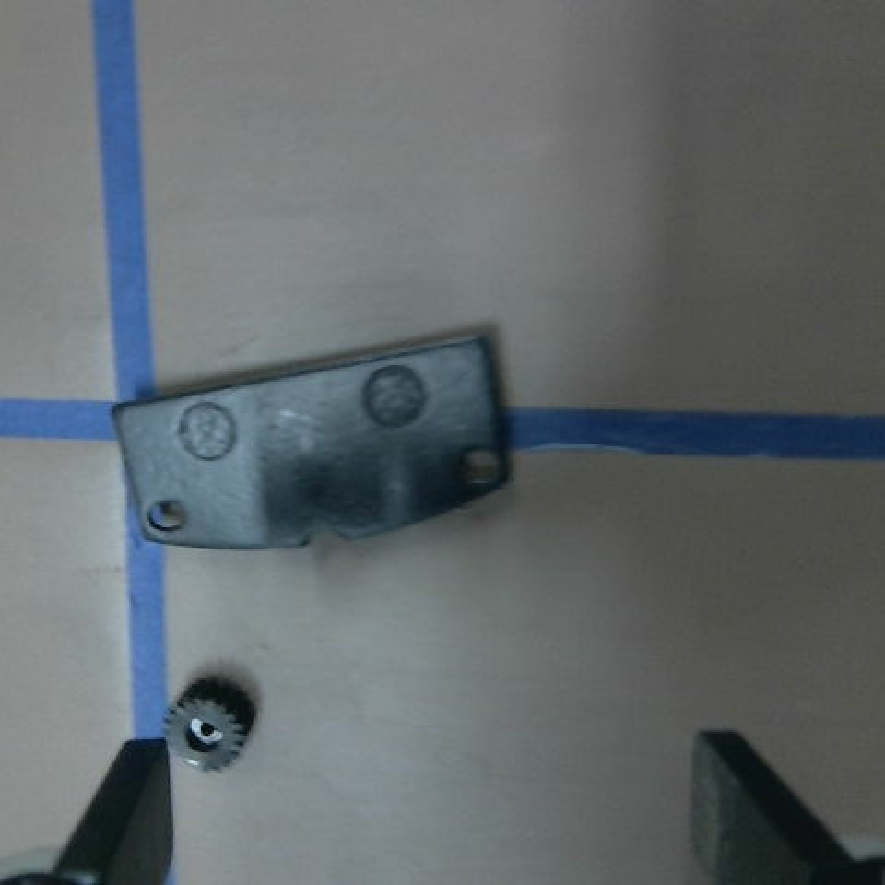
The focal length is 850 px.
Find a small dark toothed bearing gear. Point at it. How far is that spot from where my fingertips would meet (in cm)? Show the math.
Where the fingertips would meet: pixel (425, 752), depth ≈ 16.0 cm
Small dark toothed bearing gear: pixel (209, 723), depth ≈ 22.2 cm
Forward = object depth − fingertip depth = 22.2 − 16.0 = 6.2 cm
Right of the fingertips ≈ -5.1 cm
Down from the fingertips ≈ 1.5 cm
Total distance = √(forward² + right² + down²) = √(6.2² + (-5.1)² + 1.5²) = 8.2 cm
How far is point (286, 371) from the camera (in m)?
0.199
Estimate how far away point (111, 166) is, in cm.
19.9
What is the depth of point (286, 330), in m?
0.201
